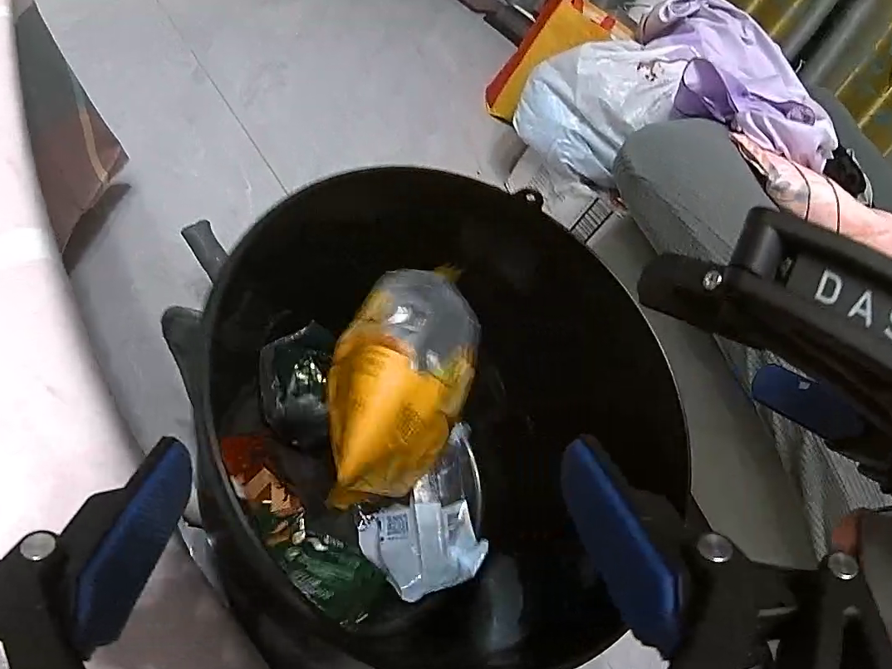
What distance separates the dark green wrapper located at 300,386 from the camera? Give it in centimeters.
28 cm
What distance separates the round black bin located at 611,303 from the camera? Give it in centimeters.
25 cm
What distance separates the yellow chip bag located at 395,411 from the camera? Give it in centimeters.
22 cm
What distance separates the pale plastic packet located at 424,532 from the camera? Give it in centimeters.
28 cm
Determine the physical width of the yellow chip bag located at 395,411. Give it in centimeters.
7 cm
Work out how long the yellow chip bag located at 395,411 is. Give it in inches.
5 in
